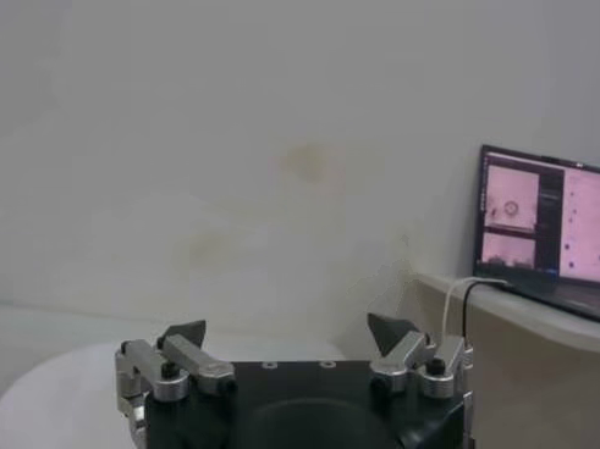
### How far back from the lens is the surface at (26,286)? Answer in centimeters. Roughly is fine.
65 centimeters

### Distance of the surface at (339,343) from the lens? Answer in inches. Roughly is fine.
30 inches

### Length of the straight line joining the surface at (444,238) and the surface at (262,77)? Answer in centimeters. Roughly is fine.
45 centimeters

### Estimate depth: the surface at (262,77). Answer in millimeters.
699 millimeters

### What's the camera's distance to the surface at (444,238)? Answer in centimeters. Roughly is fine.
79 centimeters

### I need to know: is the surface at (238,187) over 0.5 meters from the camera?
yes

